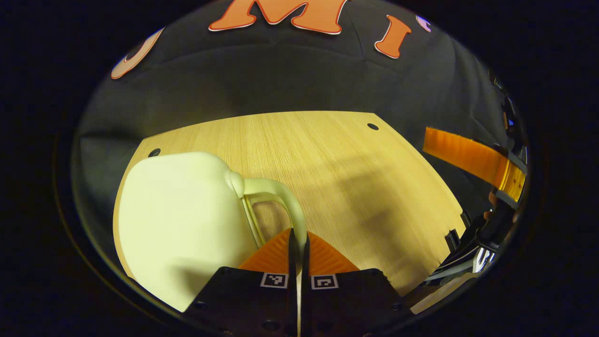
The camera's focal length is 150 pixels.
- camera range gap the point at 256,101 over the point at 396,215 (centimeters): 14.5
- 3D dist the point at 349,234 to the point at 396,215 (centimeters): 15.0
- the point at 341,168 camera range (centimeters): 39.9
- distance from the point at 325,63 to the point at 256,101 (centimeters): 27.6
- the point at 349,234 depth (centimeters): 27.4
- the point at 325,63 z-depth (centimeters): 37.3
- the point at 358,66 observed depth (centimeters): 37.1
